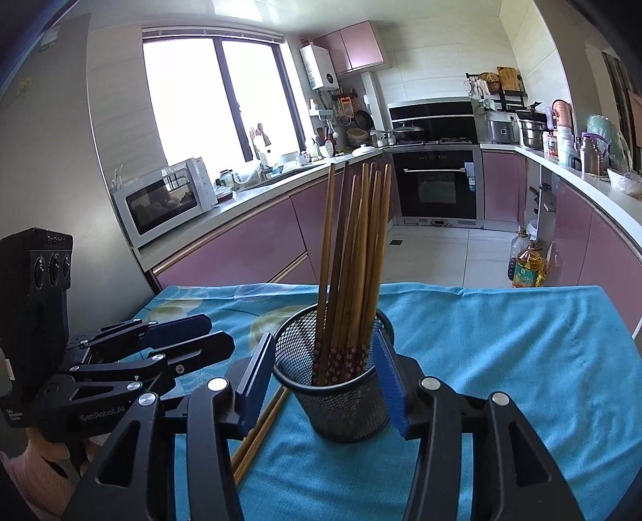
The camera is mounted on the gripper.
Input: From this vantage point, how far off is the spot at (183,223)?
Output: Maybe 0.902 m.
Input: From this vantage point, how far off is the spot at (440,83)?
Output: Maybe 1.711 m.
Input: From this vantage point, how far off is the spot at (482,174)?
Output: Maybe 1.622 m.
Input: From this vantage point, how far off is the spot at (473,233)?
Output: Maybe 1.881 m.
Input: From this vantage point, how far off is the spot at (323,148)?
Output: Maybe 2.071 m.
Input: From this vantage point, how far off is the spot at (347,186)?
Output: Maybe 0.192 m.
